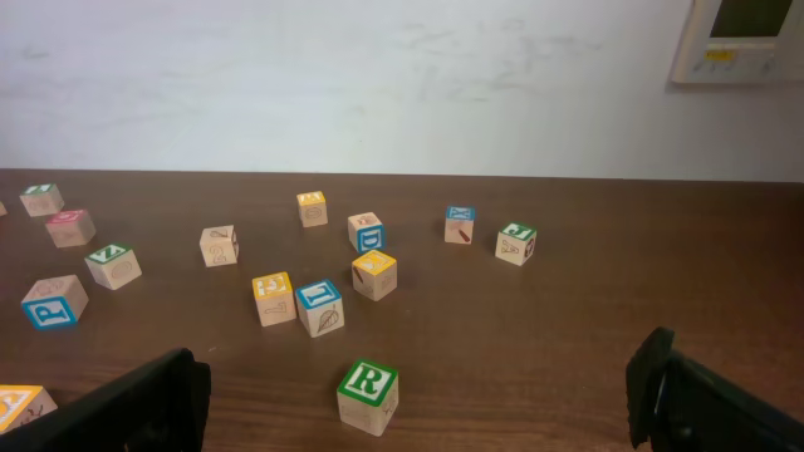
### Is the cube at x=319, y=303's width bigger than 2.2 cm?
yep

